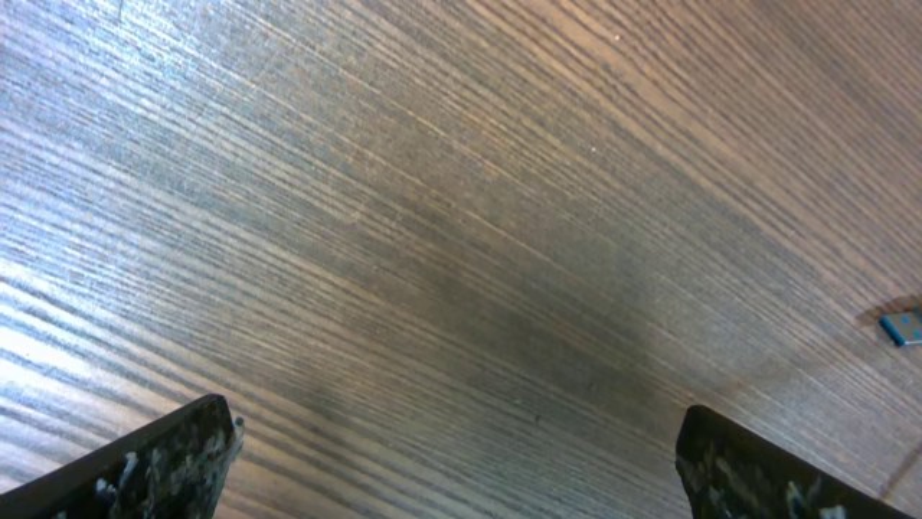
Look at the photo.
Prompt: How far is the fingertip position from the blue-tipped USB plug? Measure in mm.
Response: 186 millimeters.

